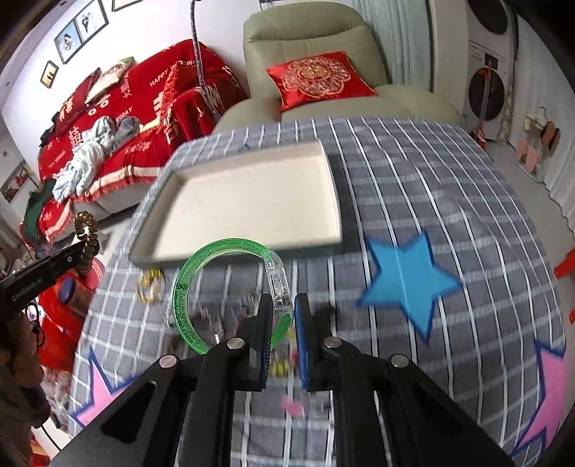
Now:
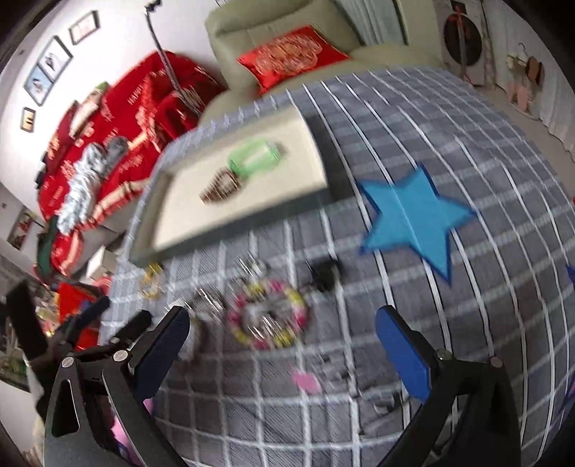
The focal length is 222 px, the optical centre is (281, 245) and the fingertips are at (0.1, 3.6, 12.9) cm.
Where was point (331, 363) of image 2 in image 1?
[316, 395]
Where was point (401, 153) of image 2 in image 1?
[409, 216]
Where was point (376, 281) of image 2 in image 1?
[366, 332]
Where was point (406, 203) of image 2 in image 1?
[405, 266]
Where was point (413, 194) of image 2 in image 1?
[412, 259]
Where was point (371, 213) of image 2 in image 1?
[372, 270]
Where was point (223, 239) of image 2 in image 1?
[231, 264]
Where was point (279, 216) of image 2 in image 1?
[289, 255]
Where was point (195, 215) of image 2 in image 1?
[203, 229]
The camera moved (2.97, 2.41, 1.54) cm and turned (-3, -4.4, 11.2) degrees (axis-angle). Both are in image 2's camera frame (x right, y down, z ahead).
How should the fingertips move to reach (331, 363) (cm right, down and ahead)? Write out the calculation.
Match in image 1: (316, 395)
Lens distortion: too large to triangulate
Estimated depth ≈ 14.5 cm
Right of the camera ≈ 3.7 cm
Down from the camera ≈ 8.8 cm
From the fingertips = (right, down, depth) − fingertips = (3.7, 8.8, 14.5) − (0.1, 3.6, 12.9) = (3.6, 5.2, 1.6) cm
Would closing now pinch that exact spot? no
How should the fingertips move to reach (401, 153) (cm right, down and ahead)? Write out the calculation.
Match in image 1: (409, 216)
Lens distortion: too large to triangulate
Estimated depth ≈ 21.2 cm
Right of the camera ≈ 13.8 cm
Down from the camera ≈ -10.5 cm
From the fingertips = (right, down, depth) − fingertips = (13.8, -10.5, 21.2) − (0.1, 3.6, 12.9) = (13.7, -14.1, 8.3) cm
Would closing now pinch that exact spot? no
